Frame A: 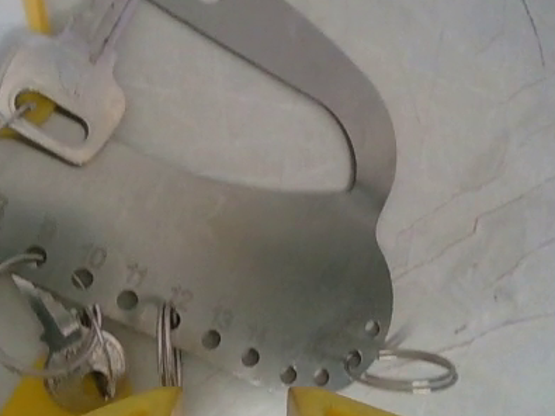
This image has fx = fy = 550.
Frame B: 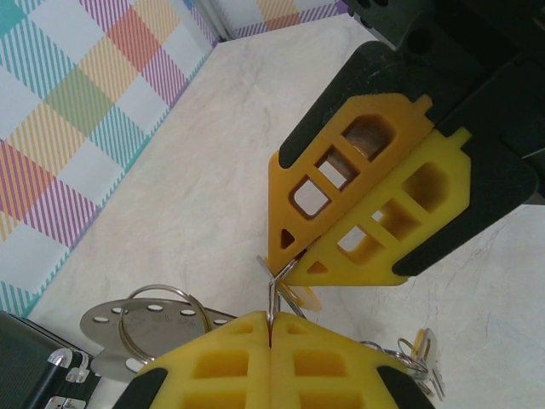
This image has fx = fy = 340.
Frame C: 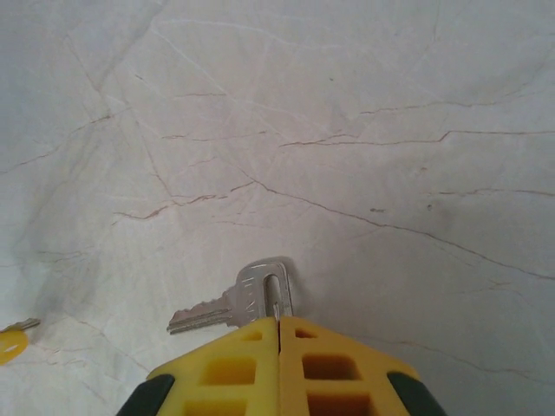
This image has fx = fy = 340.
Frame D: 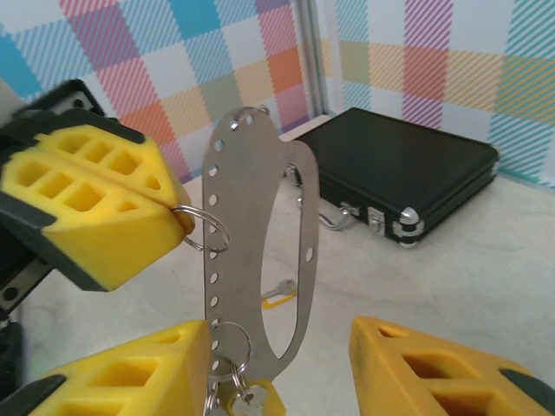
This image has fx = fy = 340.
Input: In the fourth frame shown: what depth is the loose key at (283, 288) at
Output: 451 millimeters.
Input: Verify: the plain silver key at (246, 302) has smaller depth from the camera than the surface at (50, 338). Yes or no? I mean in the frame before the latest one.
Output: Yes.
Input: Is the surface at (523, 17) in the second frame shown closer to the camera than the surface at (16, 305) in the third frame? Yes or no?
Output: Yes.
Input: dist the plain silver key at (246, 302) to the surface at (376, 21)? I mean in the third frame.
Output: 100 millimeters.
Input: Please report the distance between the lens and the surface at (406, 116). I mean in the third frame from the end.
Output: 80 millimeters.
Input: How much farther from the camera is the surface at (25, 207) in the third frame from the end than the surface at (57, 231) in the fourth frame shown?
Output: 423 millimeters.
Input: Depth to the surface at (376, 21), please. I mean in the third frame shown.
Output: 107 millimeters.
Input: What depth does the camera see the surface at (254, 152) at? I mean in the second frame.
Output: 489 millimeters.
